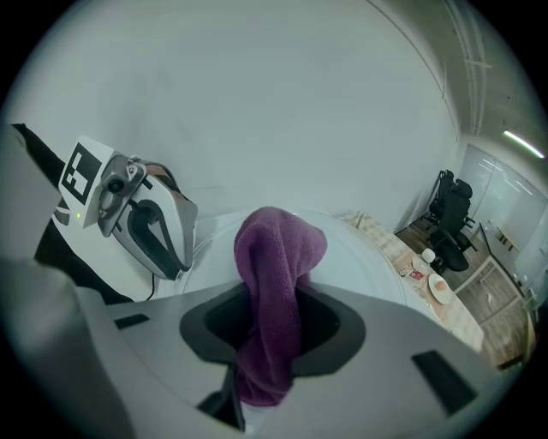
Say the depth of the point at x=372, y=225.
0.609 m.
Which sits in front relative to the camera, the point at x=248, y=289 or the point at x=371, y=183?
The point at x=248, y=289.
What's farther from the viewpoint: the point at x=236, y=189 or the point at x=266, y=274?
The point at x=236, y=189.
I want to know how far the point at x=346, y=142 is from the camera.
0.537 m.
